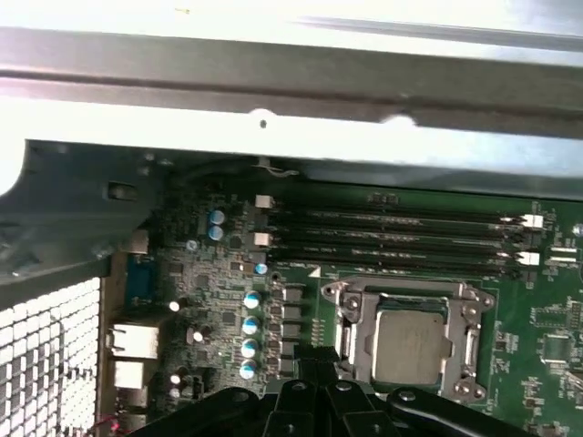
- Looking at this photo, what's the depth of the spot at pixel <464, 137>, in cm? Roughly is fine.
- 6 centimeters
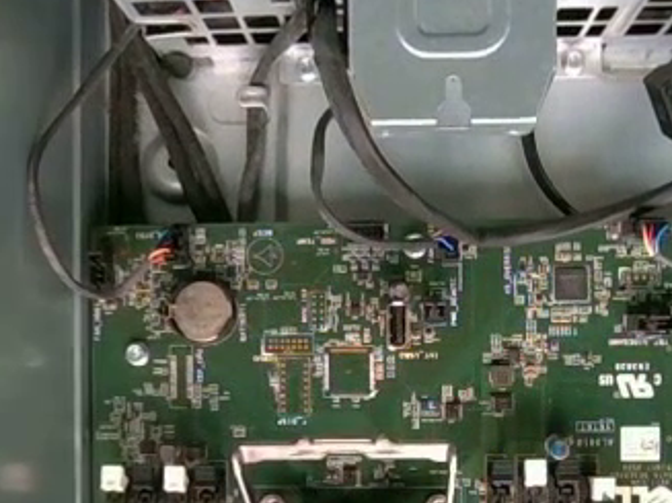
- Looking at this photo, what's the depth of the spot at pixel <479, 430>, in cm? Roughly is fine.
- 27 centimeters
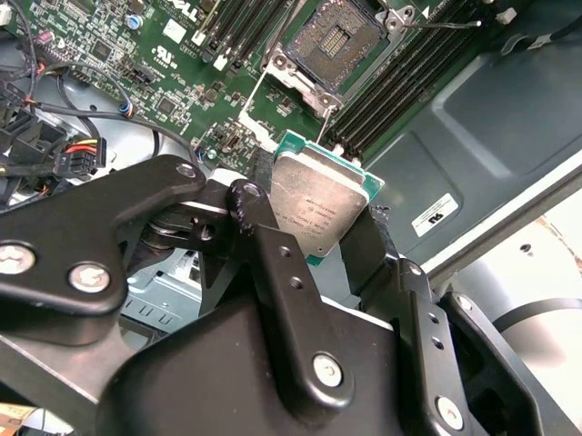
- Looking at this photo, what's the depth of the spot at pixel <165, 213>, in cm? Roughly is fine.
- 10 centimeters
